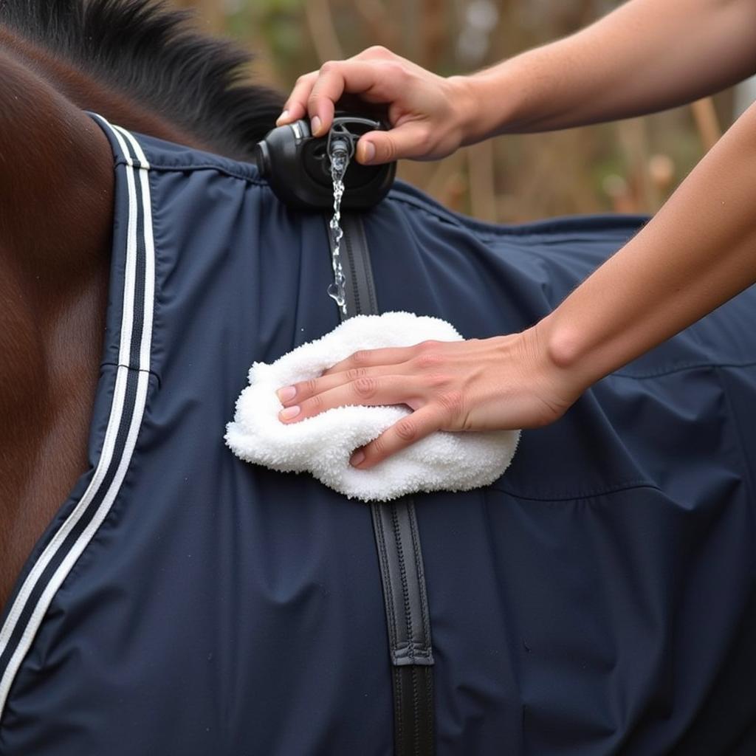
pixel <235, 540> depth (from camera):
98.4 centimetres.
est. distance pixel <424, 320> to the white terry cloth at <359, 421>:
10.9 centimetres.
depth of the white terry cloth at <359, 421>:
102.0 centimetres.
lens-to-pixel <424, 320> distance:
109.5 centimetres.
